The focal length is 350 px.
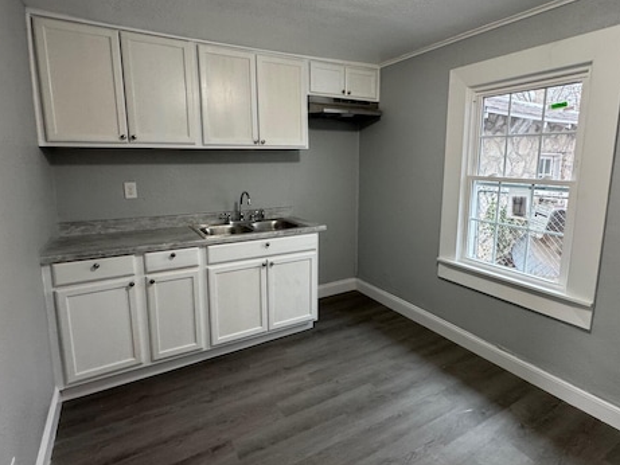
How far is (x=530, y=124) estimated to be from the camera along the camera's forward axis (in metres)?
2.16

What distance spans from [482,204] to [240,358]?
214 centimetres

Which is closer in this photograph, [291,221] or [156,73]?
[156,73]

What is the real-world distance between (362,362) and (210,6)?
98.8 inches

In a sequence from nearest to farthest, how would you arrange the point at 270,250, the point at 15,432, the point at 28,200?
the point at 15,432
the point at 28,200
the point at 270,250

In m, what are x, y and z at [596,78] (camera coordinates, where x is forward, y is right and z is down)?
(1.73, 1.52, -0.82)

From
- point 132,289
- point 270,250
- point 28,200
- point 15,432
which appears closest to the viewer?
point 15,432

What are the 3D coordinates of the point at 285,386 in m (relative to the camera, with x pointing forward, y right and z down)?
(2.33, -0.15, 0.98)

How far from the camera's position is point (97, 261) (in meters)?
2.17

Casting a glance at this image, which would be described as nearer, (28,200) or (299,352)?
(28,200)

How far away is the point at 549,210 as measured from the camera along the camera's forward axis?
2.12 metres

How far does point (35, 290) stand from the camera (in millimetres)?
1896

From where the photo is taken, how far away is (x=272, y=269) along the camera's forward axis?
2.74m

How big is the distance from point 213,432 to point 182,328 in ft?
2.44

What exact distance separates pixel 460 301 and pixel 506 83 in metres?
1.61

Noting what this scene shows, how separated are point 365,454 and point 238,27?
8.64 ft

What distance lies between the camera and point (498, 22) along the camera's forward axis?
6.99ft

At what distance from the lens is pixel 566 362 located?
6.77 feet

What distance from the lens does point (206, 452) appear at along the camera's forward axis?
6.07 feet

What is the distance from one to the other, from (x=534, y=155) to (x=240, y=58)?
220 cm

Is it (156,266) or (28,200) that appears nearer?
(28,200)

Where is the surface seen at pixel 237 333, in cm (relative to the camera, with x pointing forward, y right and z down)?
(269, -53, 74)

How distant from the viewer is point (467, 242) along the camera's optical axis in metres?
2.67
